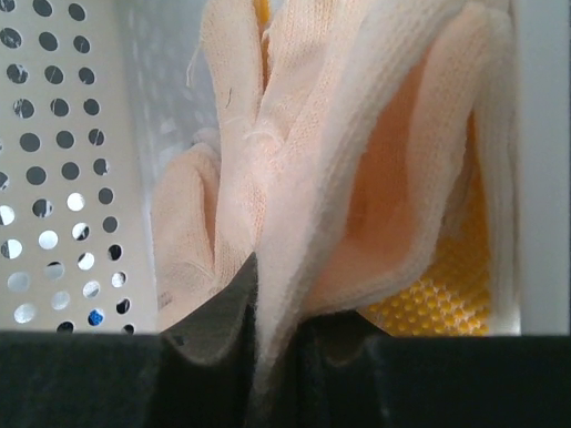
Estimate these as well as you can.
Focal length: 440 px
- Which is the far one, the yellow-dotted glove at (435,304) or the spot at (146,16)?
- the spot at (146,16)
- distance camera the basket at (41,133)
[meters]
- 0.200 meters
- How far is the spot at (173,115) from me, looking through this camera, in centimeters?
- 20.8 centimeters
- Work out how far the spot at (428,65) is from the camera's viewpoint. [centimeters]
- 9.0 centimeters
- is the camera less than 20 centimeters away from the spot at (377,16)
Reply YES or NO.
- YES
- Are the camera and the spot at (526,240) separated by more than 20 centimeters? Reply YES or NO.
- NO
